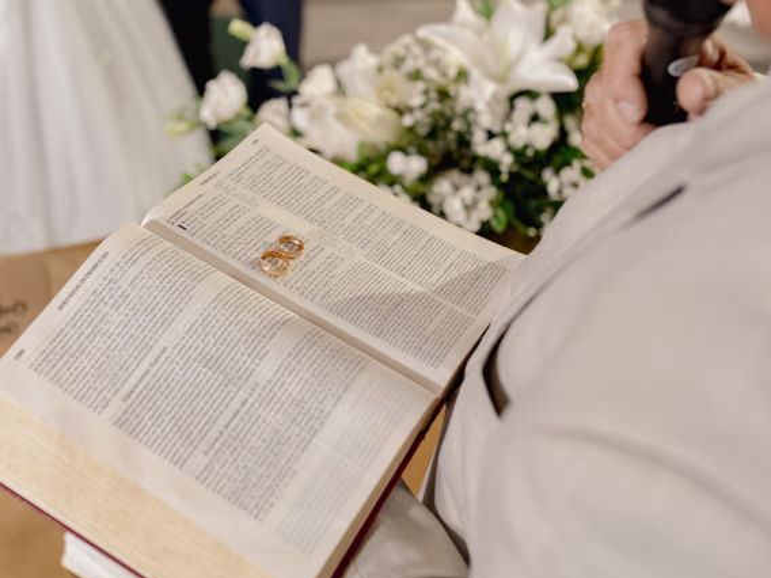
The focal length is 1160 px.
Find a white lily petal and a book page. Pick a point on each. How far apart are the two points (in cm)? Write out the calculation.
White lily petal: at (462, 46), depth ≈ 96.6 cm
Book page: at (344, 254), depth ≈ 80.4 cm
Offset across the image ≈ 20.1 cm
Depth offset = 96.6 - 80.4 = 16.2 cm
Straight-line distance = sqrt(offset across the image^2 + depth offset^2) = sqrt(20.1^2 + 16.2^2) = 25.8 cm
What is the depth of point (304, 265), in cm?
79.1
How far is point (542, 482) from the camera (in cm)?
53.7
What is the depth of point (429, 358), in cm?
75.6
